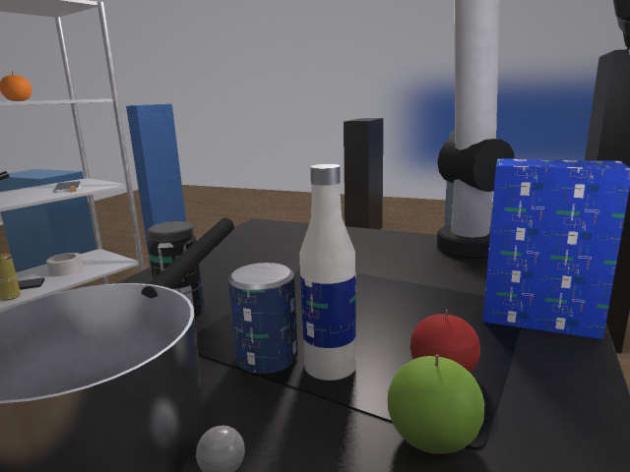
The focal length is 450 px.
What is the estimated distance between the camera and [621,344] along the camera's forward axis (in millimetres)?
1992

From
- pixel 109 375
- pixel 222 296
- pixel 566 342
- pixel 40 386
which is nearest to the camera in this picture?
pixel 40 386

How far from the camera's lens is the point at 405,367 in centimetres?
40.0

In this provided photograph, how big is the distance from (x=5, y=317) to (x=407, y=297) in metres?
0.509

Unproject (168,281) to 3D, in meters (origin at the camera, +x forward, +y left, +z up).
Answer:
(0.496, 0.160, -0.050)

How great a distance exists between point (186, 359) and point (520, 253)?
417mm

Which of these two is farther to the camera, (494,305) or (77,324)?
(494,305)

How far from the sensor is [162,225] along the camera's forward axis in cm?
64.4

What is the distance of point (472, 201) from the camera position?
2.761 feet

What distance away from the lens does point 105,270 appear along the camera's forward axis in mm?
1573

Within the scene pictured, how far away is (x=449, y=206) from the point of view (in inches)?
104.86

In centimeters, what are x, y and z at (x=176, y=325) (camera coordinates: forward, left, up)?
(47.4, 14.5, -9.4)

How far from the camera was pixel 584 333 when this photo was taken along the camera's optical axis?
0.565 meters

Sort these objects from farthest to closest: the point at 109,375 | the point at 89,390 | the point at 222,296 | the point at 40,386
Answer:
the point at 222,296 > the point at 109,375 > the point at 40,386 > the point at 89,390

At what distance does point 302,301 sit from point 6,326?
0.288 m

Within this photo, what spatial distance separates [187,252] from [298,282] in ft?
0.856

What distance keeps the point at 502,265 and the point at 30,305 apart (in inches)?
21.26

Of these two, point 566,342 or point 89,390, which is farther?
point 566,342

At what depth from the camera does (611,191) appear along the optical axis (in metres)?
0.510

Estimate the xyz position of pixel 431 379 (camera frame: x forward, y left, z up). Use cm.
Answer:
(37.3, -9.6, -11.8)

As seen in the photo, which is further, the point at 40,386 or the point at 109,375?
the point at 109,375

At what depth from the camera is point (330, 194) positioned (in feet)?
1.486

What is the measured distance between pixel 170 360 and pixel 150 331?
0.152 metres
